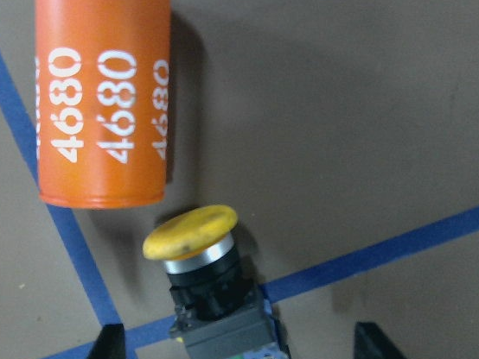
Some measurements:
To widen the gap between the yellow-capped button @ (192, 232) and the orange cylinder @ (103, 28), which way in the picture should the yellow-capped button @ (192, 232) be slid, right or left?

right

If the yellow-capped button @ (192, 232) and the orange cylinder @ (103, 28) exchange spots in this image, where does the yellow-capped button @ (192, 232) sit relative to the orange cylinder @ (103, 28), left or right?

left

